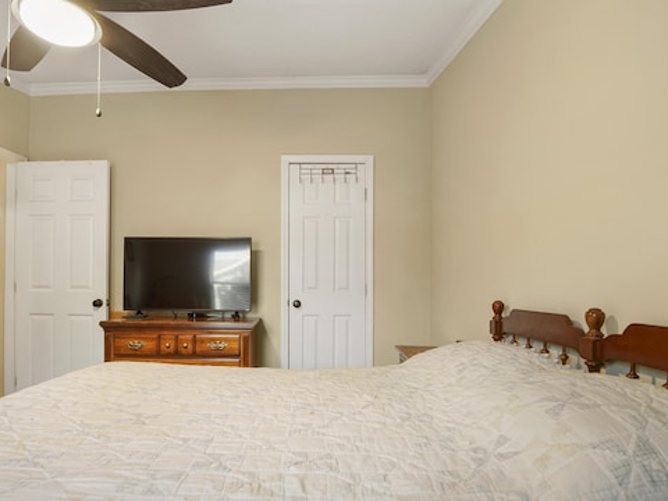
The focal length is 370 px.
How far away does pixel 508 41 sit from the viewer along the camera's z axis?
2054 millimetres

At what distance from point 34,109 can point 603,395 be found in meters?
4.16

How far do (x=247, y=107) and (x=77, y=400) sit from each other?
2545mm

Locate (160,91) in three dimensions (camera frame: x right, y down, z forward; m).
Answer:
(-1.50, -1.37, 3.04)

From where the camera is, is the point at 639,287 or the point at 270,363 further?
the point at 270,363

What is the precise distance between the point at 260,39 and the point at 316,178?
3.60 feet

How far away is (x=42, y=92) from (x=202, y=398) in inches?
128

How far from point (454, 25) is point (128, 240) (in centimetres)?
276

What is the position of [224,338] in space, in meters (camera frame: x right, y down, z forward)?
(-0.80, 0.64, 2.63)

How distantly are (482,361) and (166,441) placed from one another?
104cm

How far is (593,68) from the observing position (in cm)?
149

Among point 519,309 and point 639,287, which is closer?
point 639,287

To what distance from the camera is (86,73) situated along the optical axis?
2.81 m

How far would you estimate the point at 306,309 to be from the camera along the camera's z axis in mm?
3082

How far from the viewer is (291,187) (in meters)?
3.08

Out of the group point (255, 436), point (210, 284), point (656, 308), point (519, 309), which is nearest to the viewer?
point (255, 436)

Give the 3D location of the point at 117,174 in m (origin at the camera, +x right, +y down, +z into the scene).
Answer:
(-1.87, -0.65, 3.01)

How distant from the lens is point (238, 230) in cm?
306

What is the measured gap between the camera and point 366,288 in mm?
3111

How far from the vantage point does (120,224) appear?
299 cm

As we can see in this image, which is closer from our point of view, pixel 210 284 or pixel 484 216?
pixel 484 216

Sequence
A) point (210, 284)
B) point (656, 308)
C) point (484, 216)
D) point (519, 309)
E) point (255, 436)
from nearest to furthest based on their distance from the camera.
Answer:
point (255, 436)
point (656, 308)
point (519, 309)
point (484, 216)
point (210, 284)

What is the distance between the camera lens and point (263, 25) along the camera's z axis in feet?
7.70
